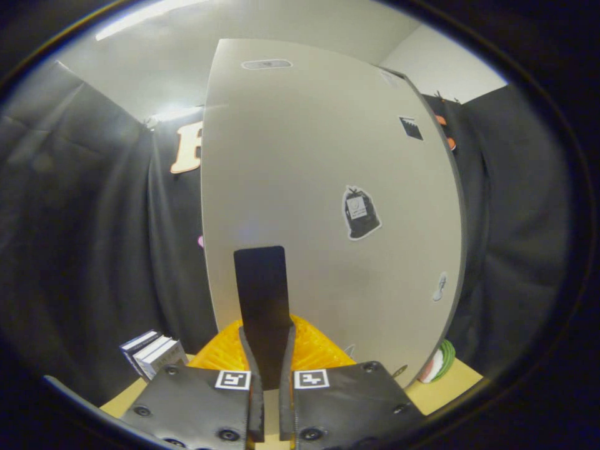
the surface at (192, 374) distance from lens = 0.053 metres
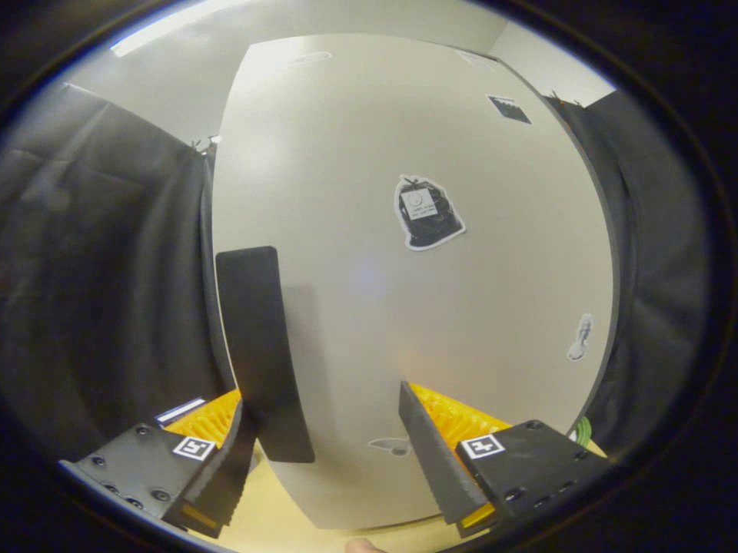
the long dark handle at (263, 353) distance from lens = 0.115 metres
